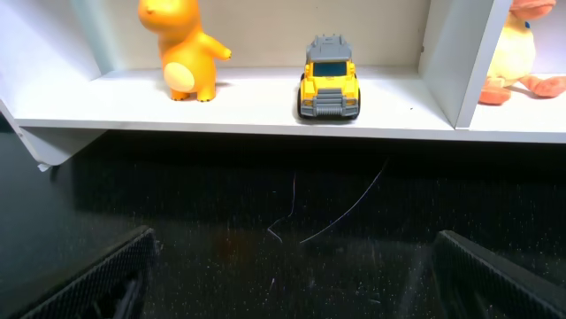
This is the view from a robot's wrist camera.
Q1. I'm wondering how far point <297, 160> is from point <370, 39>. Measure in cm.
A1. 20.8 centimetres.

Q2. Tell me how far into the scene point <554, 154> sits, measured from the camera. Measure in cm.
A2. 36.9 centimetres.

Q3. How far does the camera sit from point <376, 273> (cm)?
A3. 25.0 centimetres.

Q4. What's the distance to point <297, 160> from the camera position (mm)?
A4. 403 millimetres.

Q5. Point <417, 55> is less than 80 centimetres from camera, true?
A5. Yep.

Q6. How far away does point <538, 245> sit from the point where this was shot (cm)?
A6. 26.1 centimetres.

